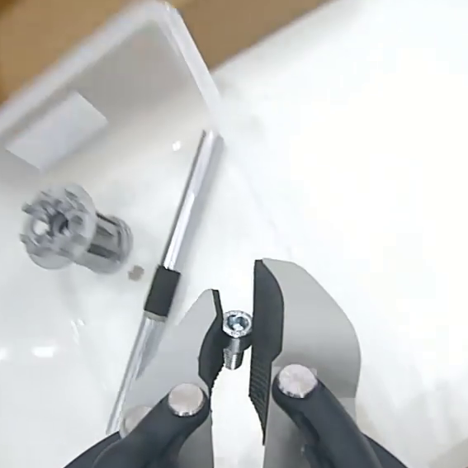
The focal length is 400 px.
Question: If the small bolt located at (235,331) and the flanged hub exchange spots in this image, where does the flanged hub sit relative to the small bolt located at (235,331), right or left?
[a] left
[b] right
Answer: b

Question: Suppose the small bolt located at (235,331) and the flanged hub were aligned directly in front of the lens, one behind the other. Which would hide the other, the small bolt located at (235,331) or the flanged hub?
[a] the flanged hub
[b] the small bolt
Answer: b

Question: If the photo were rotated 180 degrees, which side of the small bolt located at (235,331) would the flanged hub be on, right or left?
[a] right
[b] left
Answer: a

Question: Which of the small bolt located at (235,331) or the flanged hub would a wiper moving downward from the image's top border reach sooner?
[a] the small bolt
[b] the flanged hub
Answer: b

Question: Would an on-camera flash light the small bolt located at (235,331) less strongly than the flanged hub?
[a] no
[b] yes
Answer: a

